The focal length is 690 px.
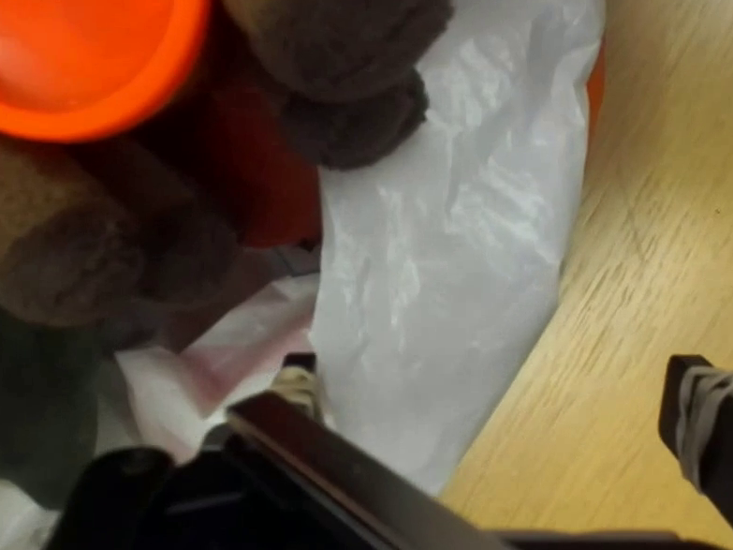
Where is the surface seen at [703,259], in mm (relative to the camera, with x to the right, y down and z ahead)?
(118, -6, 241)

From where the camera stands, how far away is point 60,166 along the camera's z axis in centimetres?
12.1

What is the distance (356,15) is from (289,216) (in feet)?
0.211

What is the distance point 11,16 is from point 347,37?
0.182ft

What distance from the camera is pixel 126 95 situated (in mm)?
113

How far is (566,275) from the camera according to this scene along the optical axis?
24.0 centimetres

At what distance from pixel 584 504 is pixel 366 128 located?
0.615 feet

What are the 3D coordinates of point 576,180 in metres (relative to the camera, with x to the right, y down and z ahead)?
(0.048, -0.022, 0.157)

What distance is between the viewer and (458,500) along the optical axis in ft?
0.841

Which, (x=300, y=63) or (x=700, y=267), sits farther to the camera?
(x=700, y=267)

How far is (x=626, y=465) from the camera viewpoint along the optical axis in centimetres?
25.5

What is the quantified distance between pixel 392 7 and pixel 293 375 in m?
0.073

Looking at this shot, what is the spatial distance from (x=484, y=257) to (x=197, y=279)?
0.063 metres

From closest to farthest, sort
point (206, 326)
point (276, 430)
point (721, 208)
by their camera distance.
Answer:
point (276, 430) < point (206, 326) < point (721, 208)

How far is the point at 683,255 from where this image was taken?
0.240 metres

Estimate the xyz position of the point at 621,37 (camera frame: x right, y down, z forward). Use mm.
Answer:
(83, -77, 225)

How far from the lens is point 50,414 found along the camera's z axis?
17.5cm

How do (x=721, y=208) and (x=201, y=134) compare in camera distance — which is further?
(x=721, y=208)

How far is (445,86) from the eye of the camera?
0.153 m

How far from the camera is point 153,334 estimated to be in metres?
0.188

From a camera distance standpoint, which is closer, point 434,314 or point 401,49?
point 401,49

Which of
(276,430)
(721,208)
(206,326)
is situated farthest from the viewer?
(721,208)
